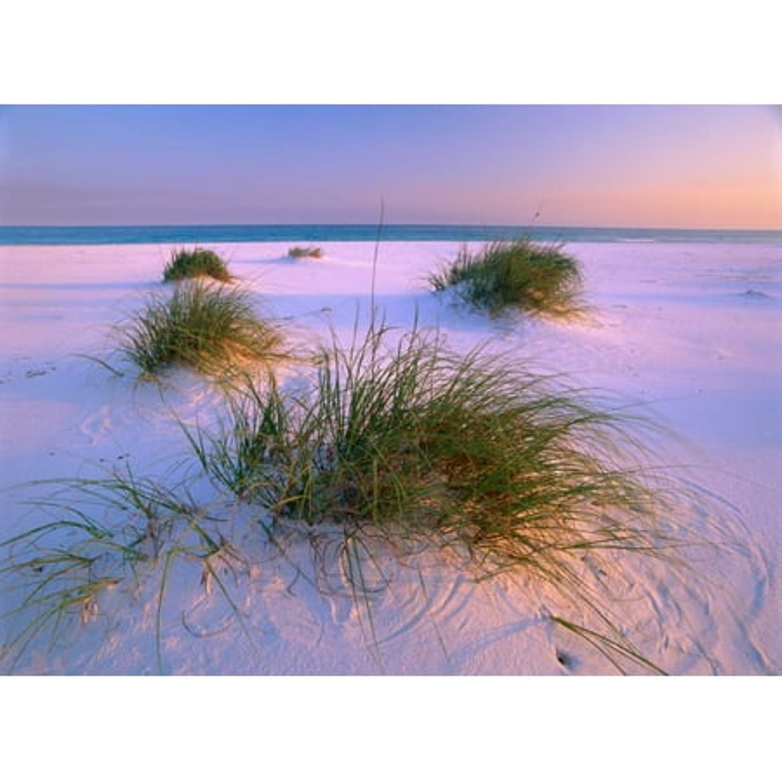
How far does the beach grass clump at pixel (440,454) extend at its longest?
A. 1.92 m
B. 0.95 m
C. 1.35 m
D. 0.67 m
C
